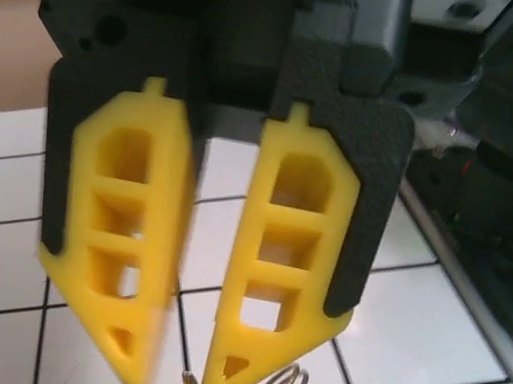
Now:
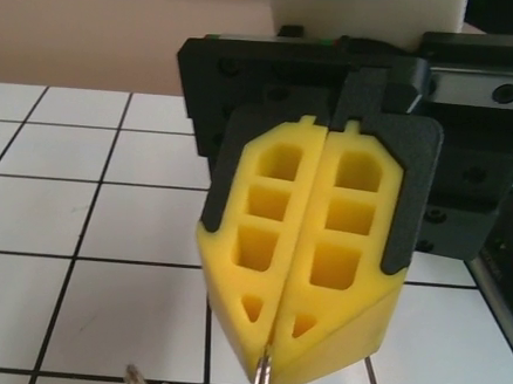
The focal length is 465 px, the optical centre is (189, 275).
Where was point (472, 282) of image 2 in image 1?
[432, 257]
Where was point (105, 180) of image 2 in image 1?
hidden
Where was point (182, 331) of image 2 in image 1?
[161, 366]
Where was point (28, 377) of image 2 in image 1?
out of view
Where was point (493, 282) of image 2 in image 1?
[452, 254]
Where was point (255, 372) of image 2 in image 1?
moved
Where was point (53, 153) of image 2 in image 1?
[4, 192]
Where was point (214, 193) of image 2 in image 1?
moved
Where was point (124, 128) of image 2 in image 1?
hidden
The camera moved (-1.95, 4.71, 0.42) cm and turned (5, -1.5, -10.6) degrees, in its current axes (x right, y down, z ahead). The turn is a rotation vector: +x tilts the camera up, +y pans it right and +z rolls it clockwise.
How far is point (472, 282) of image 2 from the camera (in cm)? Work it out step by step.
In image 1: (432, 257)
Lens distortion: small
With the camera's turn undone = (432, 257) rotated by (-5, 1.5, 10.6) degrees = (444, 344)
Disparity in y = 344 - 282 = 62 px
Pixels from centre = 344 - 275 = 69 px
Depth = (focal length * move down - pixels from centre * move ahead) / disparity = (465 * 4.71 - 69 * 0.42) / 62 = (2190.15 - 28.98) / 62 = 2161.17 / 62 = 34.9 cm
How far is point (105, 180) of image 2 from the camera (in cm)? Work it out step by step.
In image 1: hidden, so can't triangulate
Estimated depth ≈ 41.5 cm
